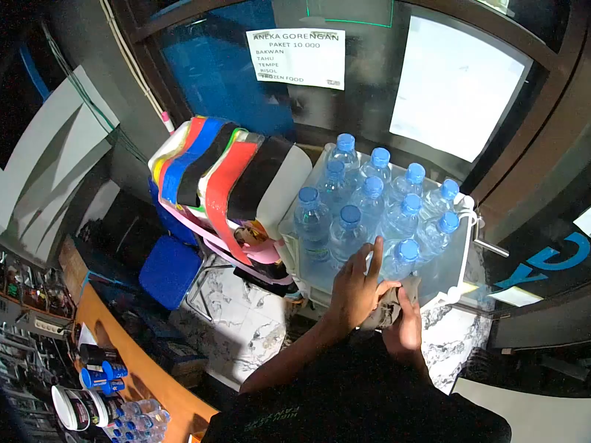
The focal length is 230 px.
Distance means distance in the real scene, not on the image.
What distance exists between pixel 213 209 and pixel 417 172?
35.5 centimetres

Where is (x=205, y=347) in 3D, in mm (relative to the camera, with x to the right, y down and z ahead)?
(-633, 844, 1292)

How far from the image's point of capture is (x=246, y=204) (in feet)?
1.20

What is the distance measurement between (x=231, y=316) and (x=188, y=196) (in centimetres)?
127.1

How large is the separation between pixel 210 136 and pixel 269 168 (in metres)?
0.18

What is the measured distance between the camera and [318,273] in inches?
18.82

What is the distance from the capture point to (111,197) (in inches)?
83.22

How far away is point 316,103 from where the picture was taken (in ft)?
6.23

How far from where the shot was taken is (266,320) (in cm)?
140.1

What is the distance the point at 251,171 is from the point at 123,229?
2361 millimetres

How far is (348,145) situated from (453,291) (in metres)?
0.31

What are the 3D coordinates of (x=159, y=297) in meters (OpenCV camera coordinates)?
(-0.864, 0.457, 1.178)

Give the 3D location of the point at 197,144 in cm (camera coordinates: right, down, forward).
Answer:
(-21.7, -17.0, 44.6)

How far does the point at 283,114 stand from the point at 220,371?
160.2 centimetres

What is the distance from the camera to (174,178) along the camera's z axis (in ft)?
1.32

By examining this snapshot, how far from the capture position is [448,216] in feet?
0.94

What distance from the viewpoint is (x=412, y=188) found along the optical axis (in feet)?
1.21

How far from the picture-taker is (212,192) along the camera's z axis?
38.5 centimetres
